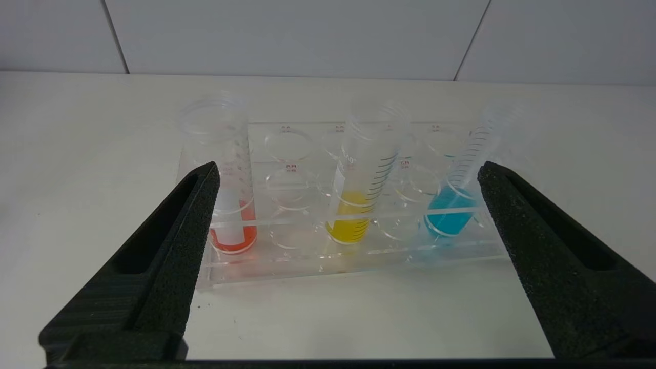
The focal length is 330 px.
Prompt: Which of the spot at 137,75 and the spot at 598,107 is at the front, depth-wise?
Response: The spot at 137,75.

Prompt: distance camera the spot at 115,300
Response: 7 centimetres.

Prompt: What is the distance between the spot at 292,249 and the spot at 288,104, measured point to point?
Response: 18 centimetres.

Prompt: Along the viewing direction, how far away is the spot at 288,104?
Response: 37 centimetres.

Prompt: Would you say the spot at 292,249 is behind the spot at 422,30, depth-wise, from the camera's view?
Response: Nope.

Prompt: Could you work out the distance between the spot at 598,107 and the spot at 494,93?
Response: 15 centimetres.

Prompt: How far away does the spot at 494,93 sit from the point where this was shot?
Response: 45 centimetres.

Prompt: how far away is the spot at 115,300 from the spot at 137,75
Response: 38 centimetres.

